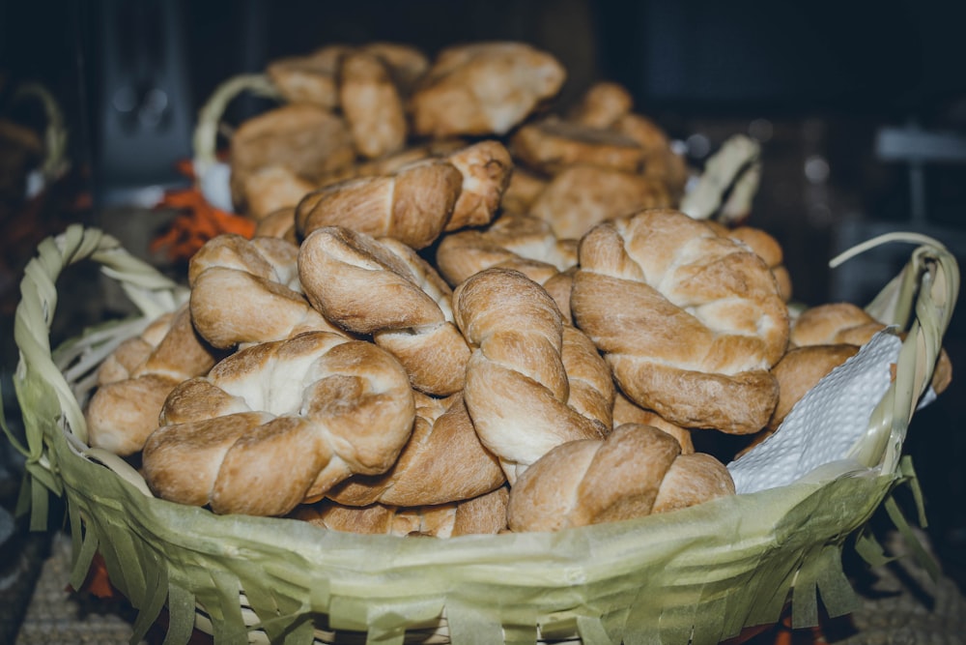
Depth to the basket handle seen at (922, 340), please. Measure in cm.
46.5

